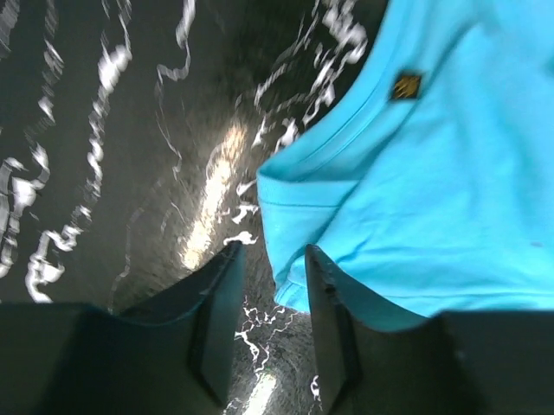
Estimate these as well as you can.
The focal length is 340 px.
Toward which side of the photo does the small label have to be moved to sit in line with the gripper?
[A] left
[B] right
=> A
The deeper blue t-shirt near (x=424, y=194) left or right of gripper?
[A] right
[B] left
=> A
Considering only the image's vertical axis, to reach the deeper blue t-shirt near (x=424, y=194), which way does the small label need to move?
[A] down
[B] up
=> A
